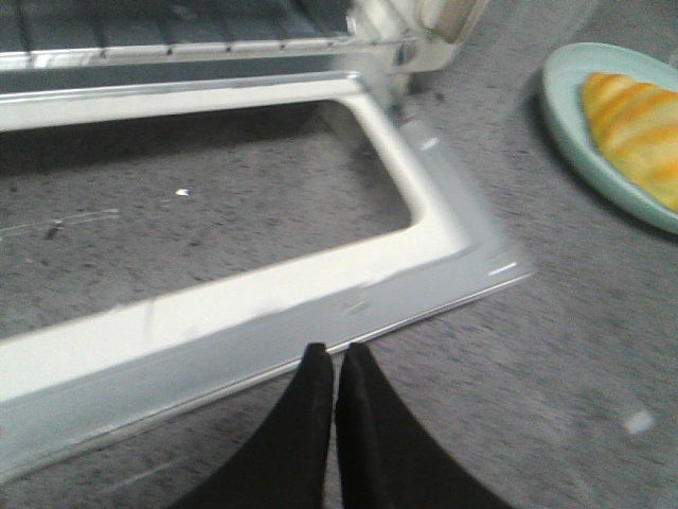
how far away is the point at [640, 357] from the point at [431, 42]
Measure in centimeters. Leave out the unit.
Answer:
20.8
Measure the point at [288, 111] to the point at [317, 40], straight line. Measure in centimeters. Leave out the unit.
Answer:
5.6
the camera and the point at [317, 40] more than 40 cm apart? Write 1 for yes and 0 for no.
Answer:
0
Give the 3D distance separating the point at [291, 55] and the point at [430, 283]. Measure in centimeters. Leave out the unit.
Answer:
13.8
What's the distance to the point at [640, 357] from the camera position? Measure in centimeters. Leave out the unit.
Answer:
28.6
